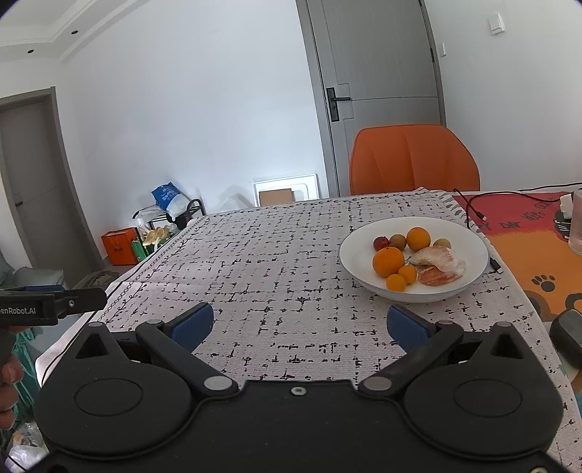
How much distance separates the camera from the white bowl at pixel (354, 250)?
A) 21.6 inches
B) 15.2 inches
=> B
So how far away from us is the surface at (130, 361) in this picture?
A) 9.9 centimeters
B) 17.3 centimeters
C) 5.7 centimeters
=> C
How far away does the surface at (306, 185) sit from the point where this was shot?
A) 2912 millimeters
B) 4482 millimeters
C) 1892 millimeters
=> C
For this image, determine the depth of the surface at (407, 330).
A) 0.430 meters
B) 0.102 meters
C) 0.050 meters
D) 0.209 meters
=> B
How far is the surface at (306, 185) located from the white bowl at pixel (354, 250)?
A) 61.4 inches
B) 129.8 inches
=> A
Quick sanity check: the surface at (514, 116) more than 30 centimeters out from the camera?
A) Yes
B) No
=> A
